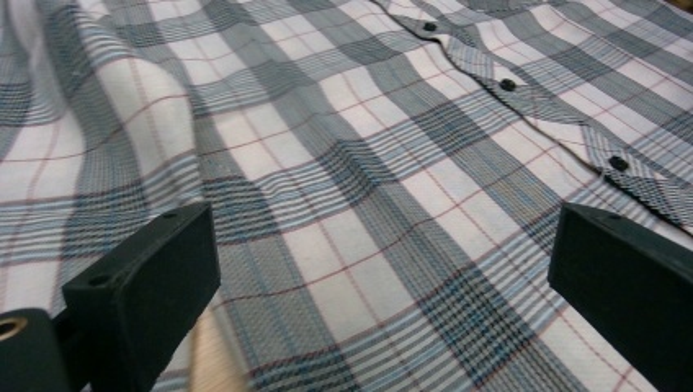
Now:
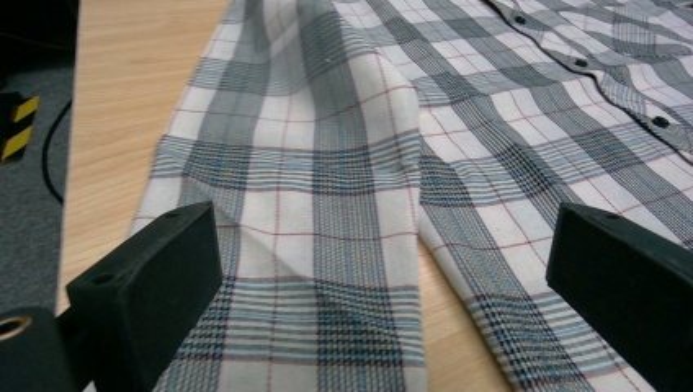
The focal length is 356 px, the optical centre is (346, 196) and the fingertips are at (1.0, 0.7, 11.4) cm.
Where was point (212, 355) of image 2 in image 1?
out of view
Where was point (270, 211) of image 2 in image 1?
out of view
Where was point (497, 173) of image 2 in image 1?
[317, 182]
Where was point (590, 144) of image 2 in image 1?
[433, 123]
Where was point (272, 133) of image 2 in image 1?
[16, 180]
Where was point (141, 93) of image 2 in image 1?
out of view
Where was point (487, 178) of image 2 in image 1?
[302, 192]
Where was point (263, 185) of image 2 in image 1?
out of view
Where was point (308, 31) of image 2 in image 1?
[50, 36]
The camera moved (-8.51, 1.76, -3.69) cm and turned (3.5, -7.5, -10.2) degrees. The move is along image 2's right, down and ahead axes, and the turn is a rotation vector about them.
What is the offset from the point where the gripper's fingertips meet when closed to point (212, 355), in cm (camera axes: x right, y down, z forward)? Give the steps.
Match in image 1: out of view, so can't triangulate
Depth by eye ≈ 14.4 cm
Right of the camera = (x - centre x) × depth / focal length = (212 - 346) × 14.4 / 356 = -5.4 cm
Down from the camera = (y - centre y) × depth / focal length = (355 - 196) × 14.4 / 356 = 6.4 cm
From the fingertips = (right, down, depth) - fingertips = (-5.4, 6.4, 14.4) - (1.0, 0.7, 11.4) = (-6.4, 5.7, 3.0) cm
If I closed now, would that point be between the fingertips? no
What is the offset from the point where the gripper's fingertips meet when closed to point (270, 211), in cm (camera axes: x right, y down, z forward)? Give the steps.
Match in image 1: out of view, so can't triangulate
Depth by eye ≈ 19.4 cm
Right of the camera = (x - centre x) × depth / focal length = (270 - 346) × 19.4 / 356 = -4.1 cm
Down from the camera = (y - centre y) × depth / focal length = (211 - 196) × 19.4 / 356 = 0.8 cm
From the fingertips = (right, down, depth) - fingertips = (-4.1, 0.8, 19.4) - (1.0, 0.7, 11.4) = (-5.1, 0.1, 8.0) cm
If I closed now, would that point be between the fingertips? no
